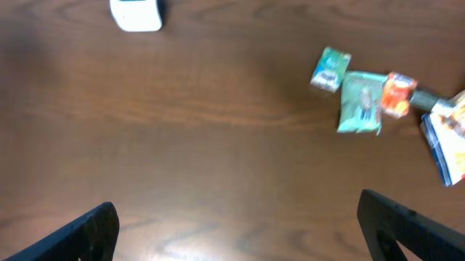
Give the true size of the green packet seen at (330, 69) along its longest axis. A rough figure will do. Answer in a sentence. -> The longest side of the green packet seen at (330, 69) is approximately 3 inches.
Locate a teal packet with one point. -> (361, 103)
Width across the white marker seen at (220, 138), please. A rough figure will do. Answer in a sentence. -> I can't see the white marker here.
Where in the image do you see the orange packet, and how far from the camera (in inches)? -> (399, 94), 17 inches
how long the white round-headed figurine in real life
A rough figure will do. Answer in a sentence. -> This photo doesn't show any white round-headed figurine.
